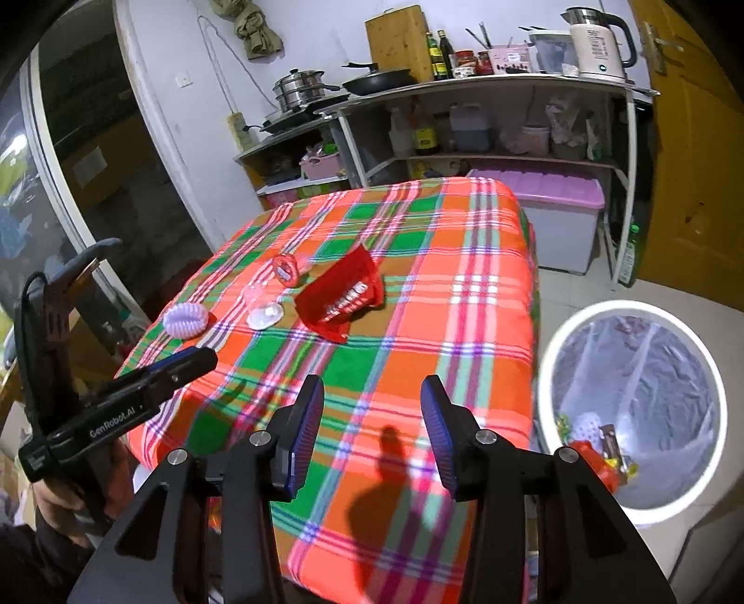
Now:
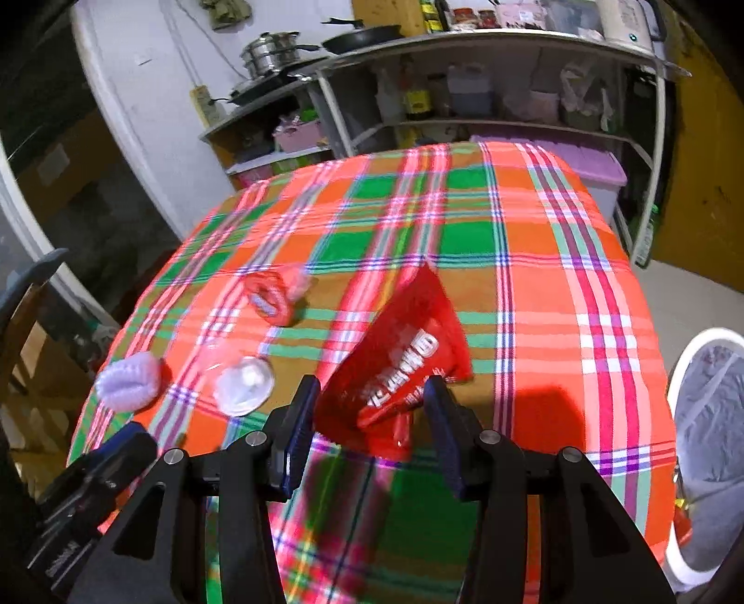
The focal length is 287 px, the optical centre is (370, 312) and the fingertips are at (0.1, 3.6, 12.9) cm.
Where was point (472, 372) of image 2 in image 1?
[384, 302]
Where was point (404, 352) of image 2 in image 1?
[349, 291]
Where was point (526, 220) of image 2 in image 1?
[450, 228]
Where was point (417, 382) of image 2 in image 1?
[352, 303]
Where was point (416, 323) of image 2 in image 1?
[358, 278]
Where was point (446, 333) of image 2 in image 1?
[372, 283]
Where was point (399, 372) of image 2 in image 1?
[345, 300]
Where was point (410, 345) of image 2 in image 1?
[353, 288]
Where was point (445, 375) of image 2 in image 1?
[367, 301]
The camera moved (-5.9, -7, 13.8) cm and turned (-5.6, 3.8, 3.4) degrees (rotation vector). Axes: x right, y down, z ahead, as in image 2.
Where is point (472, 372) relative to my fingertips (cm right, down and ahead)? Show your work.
Match in image 1: (384, 302)
Lens distortion: small
Without the rotation = (384, 302) rotated by (5.6, -3.8, -3.4) degrees = (364, 274)
Parallax in x = 364 - 472 = -108 px
Pixels from centre = 364 - 370 = -6 px
Depth = (focal length * move right - pixels from centre * move ahead) / parallax = (287 * (-5.9) - (-6) * 13.8) / (-108) = (-1693.3 - (-82.8)) / (-108) = -1610.5 / (-108) = 14.9 cm
Right of the camera ≈ 5.6 cm
Down from the camera ≈ 3.3 cm
From the fingertips = (right, down, depth) - fingertips = (5.6, 3.3, 14.9) - (0.1, 3.6, 12.9) = (5.5, -0.3, 2.0) cm
Would closing now pinch that exact spot? no
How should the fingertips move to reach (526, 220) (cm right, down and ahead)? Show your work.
Match in image 1: (450, 228)
Lens distortion: too large to triangulate
Depth by eye ≈ 20.7 cm
Right of the camera ≈ 13.2 cm
Down from the camera ≈ -7.7 cm
From the fingertips = (right, down, depth) - fingertips = (13.2, -7.7, 20.7) - (0.1, 3.6, 12.9) = (13.1, -11.3, 7.8) cm
Would closing now pinch that exact spot? no
